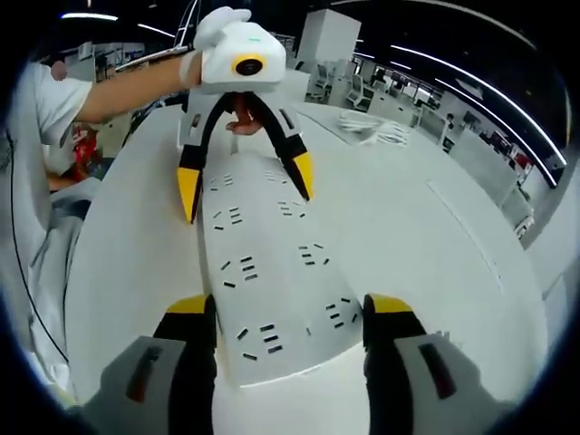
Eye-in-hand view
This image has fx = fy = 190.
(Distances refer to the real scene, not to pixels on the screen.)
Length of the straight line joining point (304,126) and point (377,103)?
about 275.3 cm
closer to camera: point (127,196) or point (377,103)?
point (127,196)
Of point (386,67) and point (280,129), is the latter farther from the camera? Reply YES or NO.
NO
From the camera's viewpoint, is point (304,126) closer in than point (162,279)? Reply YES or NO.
NO
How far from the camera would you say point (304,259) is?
about 12.7 cm
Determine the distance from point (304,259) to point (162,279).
about 11.3 cm
